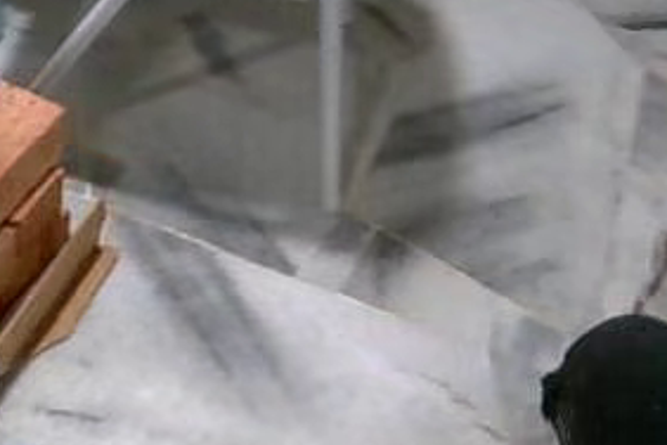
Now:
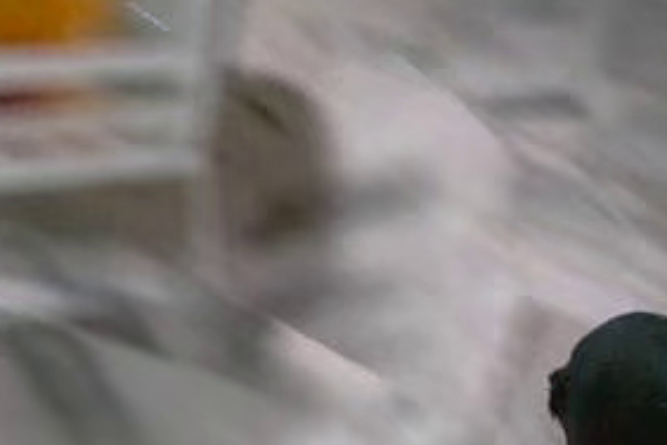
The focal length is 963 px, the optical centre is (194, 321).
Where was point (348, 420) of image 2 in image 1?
[483, 345]
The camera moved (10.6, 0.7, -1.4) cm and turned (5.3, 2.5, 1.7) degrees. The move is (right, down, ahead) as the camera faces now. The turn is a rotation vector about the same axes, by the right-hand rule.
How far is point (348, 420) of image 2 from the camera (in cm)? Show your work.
Match in image 1: (483, 345)
Lens distortion: small
Corrected for the turn = (483, 345) rotated by (-5.3, -2.5, -1.7) degrees = (441, 426)
Parallax in x = 441 - 348 = 93 px
Pixels from centre = 441 - 194 = 247 px
Depth = (focal length × move right - pixels from centre × move ahead) / parallax = (963 × 10.6 - 247 × (-1.4)) / 93 = (10207.8 - (-345.8)) / 93 = 10553.6 / 93 = 113.5 cm
